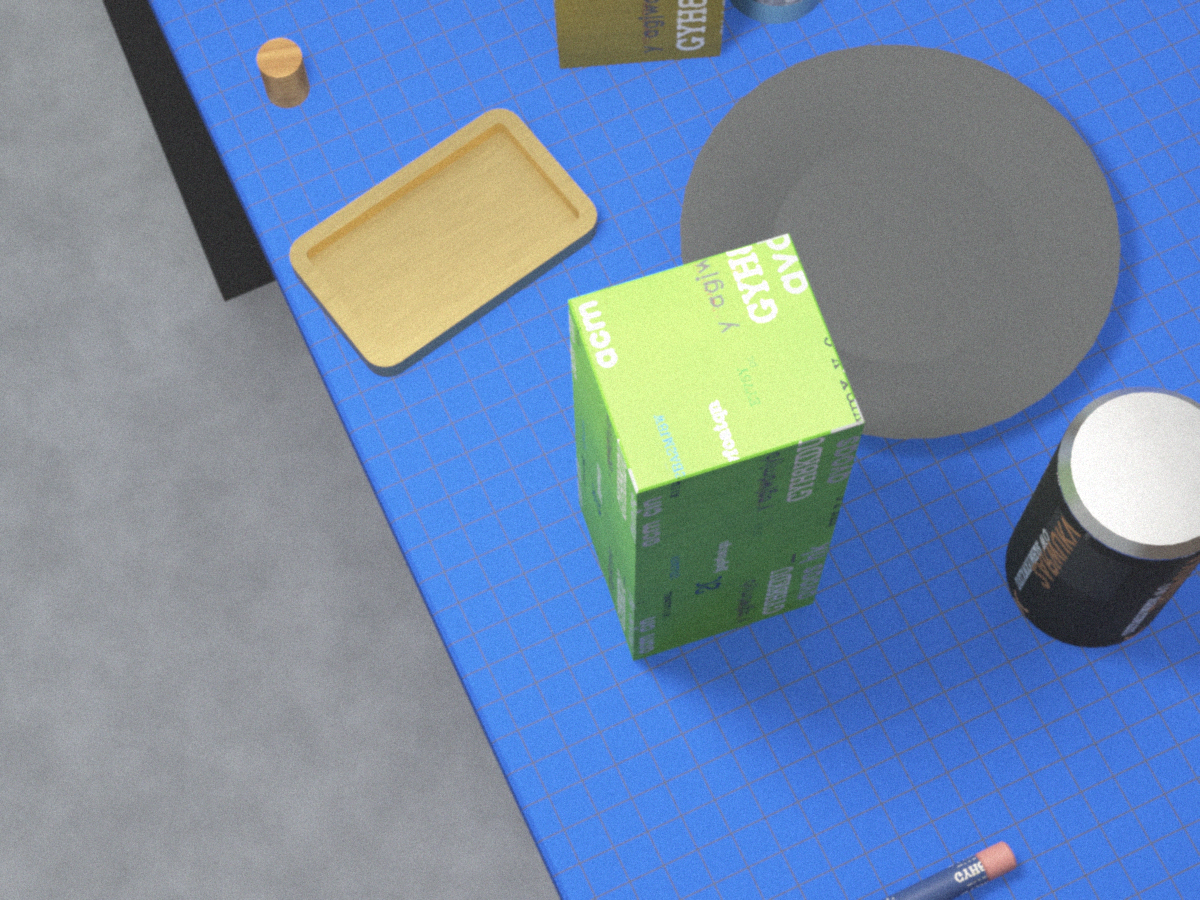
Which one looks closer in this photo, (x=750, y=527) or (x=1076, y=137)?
(x=750, y=527)

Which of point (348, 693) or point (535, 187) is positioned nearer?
point (535, 187)

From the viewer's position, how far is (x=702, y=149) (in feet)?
3.058

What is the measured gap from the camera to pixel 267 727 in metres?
1.780

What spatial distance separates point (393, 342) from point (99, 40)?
120.9 cm

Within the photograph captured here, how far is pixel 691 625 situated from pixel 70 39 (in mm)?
1360

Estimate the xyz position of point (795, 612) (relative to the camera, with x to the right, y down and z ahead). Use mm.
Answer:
(79, 66, 877)

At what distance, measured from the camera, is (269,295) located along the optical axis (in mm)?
1921

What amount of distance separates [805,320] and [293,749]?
115.2cm

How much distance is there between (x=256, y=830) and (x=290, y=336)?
1.433 ft

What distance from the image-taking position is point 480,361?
0.918 metres

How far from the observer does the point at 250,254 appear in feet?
6.116

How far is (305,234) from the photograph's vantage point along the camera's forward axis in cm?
92.7

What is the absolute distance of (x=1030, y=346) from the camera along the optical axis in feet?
2.969

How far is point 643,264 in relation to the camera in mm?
934

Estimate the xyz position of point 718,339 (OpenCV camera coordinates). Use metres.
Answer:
(0.038, -0.036, 0.702)

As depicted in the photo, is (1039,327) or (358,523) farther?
(358,523)
